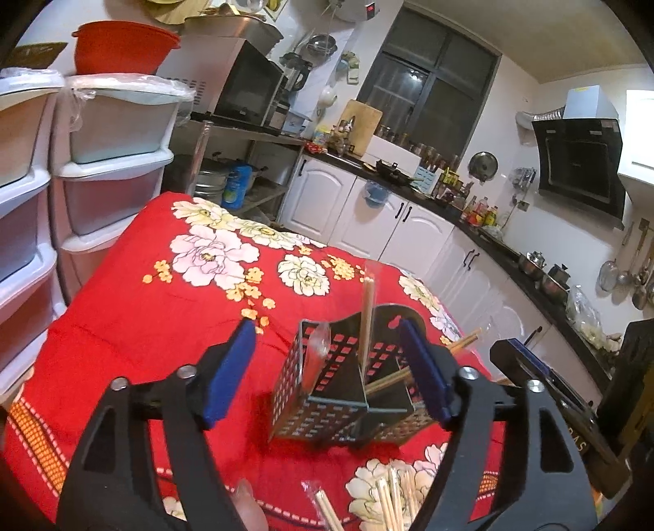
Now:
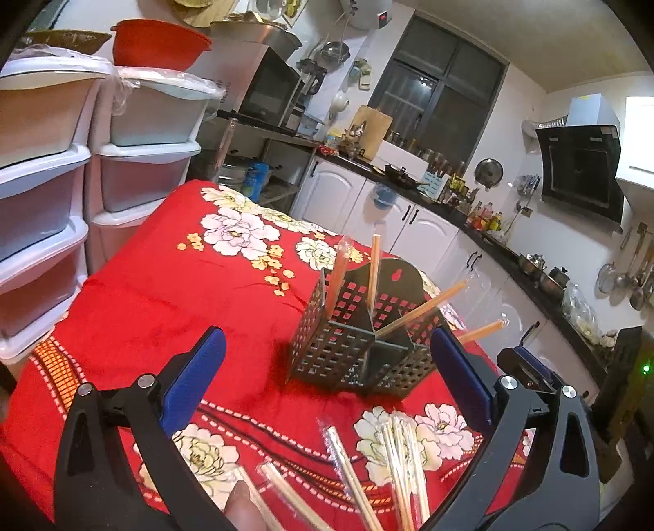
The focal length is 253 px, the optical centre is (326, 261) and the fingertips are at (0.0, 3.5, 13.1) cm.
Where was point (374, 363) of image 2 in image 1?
[368, 421]
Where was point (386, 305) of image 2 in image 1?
[381, 353]
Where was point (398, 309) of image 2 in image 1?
[395, 357]
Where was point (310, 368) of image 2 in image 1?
[294, 430]
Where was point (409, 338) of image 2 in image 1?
[408, 397]
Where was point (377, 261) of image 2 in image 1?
[371, 311]
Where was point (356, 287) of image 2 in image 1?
[344, 338]
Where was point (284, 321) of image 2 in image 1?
[263, 366]
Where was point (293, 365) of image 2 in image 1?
[275, 427]
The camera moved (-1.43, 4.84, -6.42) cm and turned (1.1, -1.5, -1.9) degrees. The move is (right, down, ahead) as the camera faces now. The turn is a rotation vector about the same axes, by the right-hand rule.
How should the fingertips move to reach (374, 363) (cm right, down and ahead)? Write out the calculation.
Same point in image 1: (368, 421)
Lens distortion: too large to triangulate
Depth by eye ≈ 27.8 cm
Right of the camera ≈ 5.6 cm
Down from the camera ≈ 12.1 cm
From the fingertips = (right, down, depth) - fingertips = (5.6, 12.1, 27.8) - (0.0, 3.5, 13.1) = (5.6, 8.6, 14.7) cm
Between the fingers? no
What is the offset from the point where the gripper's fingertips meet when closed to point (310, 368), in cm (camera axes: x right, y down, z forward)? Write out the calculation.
Same point in image 1: (294, 430)
Lens distortion: too large to triangulate
Depth by eye ≈ 27.3 cm
Right of the camera ≈ -1.8 cm
Down from the camera ≈ 12.4 cm
From the fingertips = (right, down, depth) - fingertips = (-1.8, 12.4, 27.3) - (0.0, 3.5, 13.1) = (-1.8, 8.9, 14.2) cm
Between the fingers? no
